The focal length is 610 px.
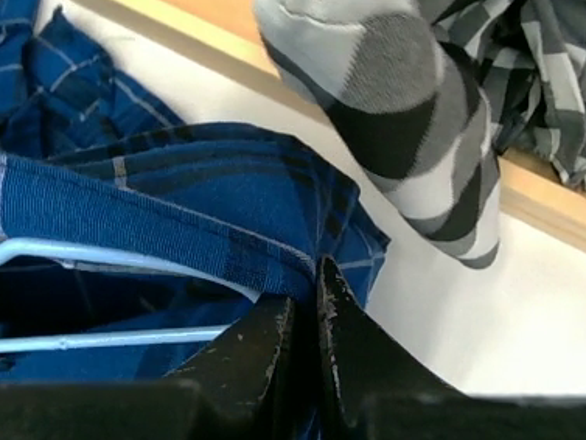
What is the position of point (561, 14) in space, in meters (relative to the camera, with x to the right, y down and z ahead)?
(0.160, -0.122, 0.347)

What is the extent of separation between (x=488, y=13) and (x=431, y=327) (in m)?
0.208

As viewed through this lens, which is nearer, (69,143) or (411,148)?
(411,148)

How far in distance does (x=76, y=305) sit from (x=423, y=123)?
0.112m

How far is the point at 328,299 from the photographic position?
4.50 inches

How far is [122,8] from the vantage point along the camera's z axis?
46.5cm

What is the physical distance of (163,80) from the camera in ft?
1.613

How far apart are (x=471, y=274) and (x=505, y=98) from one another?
0.124 meters

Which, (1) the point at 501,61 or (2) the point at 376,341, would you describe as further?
(1) the point at 501,61

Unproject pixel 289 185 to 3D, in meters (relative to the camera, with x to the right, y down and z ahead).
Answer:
(-0.001, -0.010, 0.168)

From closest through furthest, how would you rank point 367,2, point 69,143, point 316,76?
point 367,2 < point 316,76 < point 69,143

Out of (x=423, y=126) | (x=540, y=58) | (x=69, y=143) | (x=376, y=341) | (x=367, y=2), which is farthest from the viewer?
(x=69, y=143)

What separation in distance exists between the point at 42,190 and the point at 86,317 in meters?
0.076

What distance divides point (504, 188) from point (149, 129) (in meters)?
0.266

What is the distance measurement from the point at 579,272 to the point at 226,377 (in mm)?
390

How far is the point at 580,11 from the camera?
1.138 feet

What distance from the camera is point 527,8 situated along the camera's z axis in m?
0.344

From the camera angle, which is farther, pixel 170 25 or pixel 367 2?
pixel 170 25

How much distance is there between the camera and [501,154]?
41.2cm

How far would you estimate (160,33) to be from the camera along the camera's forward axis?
47.0cm

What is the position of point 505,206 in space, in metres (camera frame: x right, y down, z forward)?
(0.147, -0.010, 0.414)

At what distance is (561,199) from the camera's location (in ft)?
1.223

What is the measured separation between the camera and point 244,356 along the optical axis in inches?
3.45
